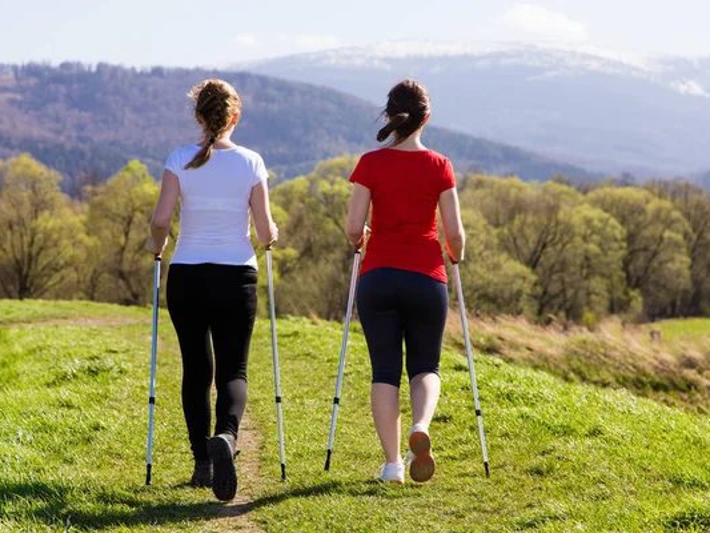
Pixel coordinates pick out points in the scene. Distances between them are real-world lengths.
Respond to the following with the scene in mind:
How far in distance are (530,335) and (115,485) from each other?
48.0 ft

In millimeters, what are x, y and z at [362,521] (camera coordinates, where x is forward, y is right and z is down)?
(5489, 54, 1734)

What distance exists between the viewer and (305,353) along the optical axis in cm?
1466

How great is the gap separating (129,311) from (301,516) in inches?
966

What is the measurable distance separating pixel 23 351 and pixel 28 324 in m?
9.18

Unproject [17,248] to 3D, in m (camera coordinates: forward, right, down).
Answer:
(56.51, -23.66, -1.26)

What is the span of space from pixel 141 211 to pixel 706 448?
49908mm

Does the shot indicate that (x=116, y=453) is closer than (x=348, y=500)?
No

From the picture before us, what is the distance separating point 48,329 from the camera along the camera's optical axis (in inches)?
739

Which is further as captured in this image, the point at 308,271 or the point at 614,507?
the point at 308,271

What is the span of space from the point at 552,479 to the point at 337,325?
51.8ft

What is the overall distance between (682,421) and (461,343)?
9202mm

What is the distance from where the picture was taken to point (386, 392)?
20.6ft

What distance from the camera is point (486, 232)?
187 feet

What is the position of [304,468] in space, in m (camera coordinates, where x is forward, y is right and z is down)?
(7.08, -0.44, 1.77)

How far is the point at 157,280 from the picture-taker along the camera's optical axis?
684 centimetres

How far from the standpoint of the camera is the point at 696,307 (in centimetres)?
7655

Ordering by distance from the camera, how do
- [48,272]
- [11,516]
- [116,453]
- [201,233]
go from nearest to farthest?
[11,516]
[201,233]
[116,453]
[48,272]

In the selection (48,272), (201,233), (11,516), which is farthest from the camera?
(48,272)

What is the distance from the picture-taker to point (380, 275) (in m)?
6.14

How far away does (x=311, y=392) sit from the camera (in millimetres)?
11074

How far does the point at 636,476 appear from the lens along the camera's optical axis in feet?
20.5
